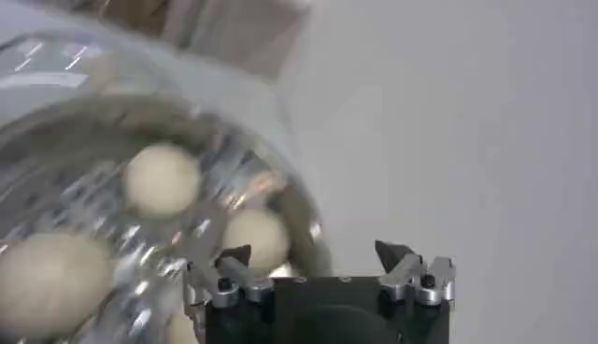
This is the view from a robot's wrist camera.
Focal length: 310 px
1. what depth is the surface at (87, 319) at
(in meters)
about 0.228m
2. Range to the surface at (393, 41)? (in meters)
about 0.530m
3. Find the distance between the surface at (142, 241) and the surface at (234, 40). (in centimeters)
about 98.9cm
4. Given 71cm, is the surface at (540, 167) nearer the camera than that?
yes
